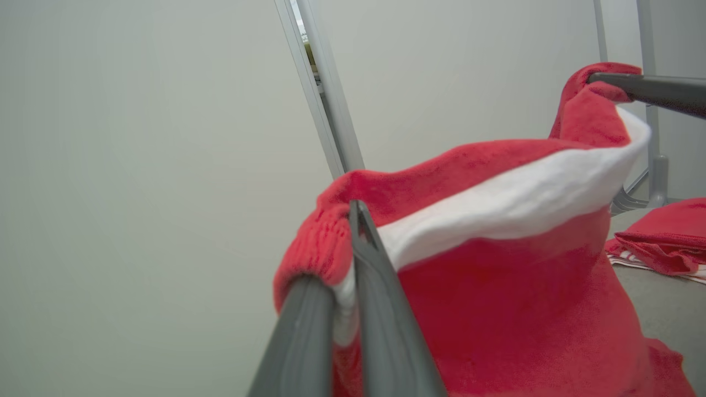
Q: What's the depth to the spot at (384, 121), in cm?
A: It's about 63.0cm away.
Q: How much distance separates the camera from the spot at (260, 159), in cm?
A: About 53.0cm from the camera.
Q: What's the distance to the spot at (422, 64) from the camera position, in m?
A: That's 0.647m.
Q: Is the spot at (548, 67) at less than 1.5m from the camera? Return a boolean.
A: true
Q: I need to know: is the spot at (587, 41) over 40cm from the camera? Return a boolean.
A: true
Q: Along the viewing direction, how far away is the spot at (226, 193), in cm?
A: 51.3cm or so.
